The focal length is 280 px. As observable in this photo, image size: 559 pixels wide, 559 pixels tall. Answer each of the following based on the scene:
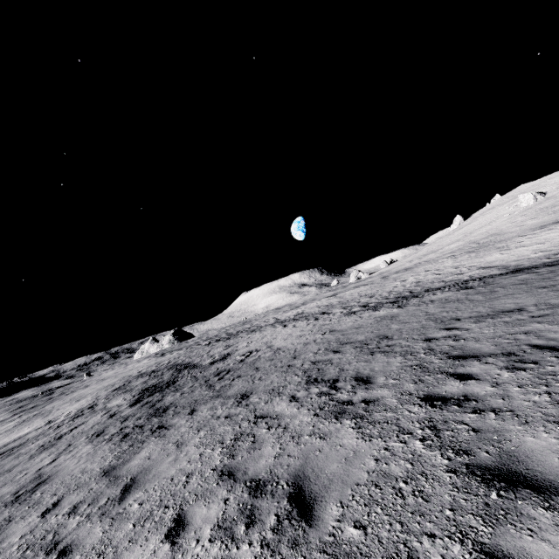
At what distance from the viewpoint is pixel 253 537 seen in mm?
3479

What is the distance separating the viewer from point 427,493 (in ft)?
10.8

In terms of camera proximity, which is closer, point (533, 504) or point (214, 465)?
point (533, 504)

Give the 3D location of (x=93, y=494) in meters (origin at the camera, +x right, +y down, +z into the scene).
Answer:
(-3.99, 4.63, 6.01)

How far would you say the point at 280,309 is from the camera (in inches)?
3083

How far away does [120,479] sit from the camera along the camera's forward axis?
6.29 metres

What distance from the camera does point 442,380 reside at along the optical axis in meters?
5.95

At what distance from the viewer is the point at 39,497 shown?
22.3 feet

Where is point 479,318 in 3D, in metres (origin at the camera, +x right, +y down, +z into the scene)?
(6.78, 1.32, 9.50)

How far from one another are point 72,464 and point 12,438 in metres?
12.9

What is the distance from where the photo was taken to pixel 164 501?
4879mm

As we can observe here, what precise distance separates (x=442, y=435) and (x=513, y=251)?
26.4 meters

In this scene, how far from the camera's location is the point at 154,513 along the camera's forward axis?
465 centimetres

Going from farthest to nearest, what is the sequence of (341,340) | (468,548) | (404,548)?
1. (341,340)
2. (404,548)
3. (468,548)

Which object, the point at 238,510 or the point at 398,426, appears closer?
the point at 238,510

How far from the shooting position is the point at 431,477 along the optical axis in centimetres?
350

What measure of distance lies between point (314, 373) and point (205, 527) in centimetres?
597

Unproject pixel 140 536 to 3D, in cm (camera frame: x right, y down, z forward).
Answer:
(-209, 385, 419)

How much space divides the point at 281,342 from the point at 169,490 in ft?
45.0

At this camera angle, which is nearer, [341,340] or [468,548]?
[468,548]

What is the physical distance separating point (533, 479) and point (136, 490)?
21.3ft

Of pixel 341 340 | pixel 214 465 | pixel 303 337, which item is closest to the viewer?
pixel 214 465

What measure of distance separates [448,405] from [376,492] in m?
2.28
